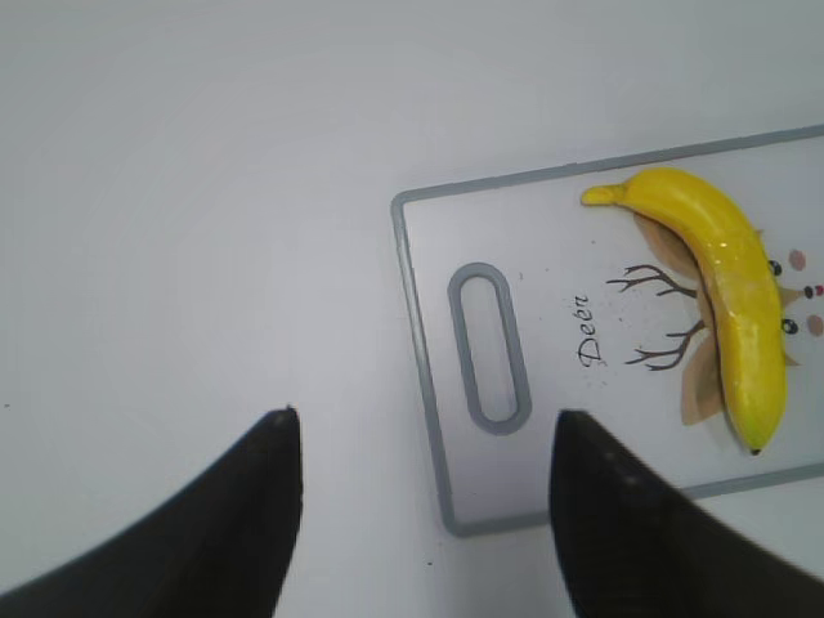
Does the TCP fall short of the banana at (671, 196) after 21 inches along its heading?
no

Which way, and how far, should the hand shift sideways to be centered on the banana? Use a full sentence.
The left/right gap between the gripper fingers and the banana measures 6 inches to the right.

